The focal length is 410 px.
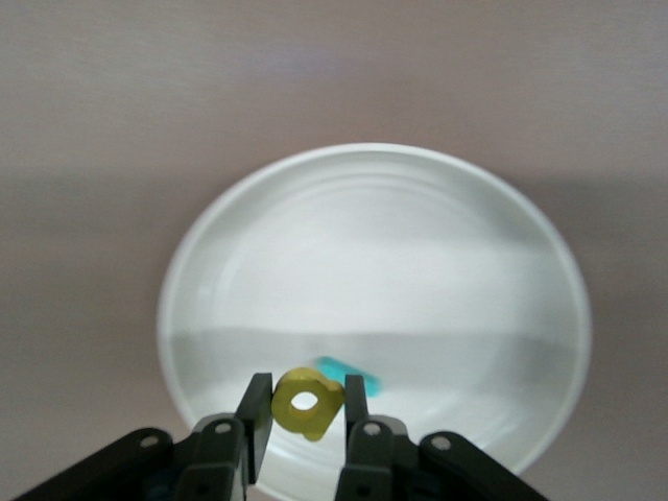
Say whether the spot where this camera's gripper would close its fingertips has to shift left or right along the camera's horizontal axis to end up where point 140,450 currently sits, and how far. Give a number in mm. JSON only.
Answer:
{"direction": "left", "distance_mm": 41}

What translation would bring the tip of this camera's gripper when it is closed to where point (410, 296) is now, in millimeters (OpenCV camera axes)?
(48, -37, 38)

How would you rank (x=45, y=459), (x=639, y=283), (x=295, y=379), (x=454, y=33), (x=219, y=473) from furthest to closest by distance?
(x=45, y=459) > (x=639, y=283) > (x=454, y=33) > (x=295, y=379) > (x=219, y=473)

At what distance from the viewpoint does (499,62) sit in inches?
6.79

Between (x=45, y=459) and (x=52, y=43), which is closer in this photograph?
(x=52, y=43)

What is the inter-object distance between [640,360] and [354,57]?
0.684 feet

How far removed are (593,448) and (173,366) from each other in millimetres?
233

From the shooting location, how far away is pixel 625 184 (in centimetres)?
18.3

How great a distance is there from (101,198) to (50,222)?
0.107 feet

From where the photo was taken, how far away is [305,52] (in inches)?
6.95

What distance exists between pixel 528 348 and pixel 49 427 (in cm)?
28.2

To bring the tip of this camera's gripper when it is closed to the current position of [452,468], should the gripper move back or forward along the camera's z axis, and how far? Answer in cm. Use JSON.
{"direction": "back", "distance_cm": 6.4}

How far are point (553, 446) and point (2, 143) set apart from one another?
331mm

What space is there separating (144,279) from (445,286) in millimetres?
156

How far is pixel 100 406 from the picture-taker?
0.24m

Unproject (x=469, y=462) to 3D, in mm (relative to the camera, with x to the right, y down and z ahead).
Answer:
(33, 53, 101)

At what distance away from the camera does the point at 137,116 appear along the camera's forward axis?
0.19 meters

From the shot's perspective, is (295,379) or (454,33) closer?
(295,379)

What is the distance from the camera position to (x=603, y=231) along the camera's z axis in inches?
7.49

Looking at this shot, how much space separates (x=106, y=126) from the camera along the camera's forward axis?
191mm

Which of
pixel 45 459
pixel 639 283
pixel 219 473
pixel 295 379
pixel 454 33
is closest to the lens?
pixel 219 473

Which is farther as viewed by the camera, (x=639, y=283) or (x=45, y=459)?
(x=45, y=459)

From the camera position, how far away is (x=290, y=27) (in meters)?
0.17

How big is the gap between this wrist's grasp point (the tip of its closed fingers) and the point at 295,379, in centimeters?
2.5

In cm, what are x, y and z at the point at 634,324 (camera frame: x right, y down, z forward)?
(15.0, 3.6, 20.2)

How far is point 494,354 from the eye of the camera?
0.20 metres

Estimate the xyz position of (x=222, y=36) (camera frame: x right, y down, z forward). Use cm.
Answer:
(-5.0, -9.5, 17.7)
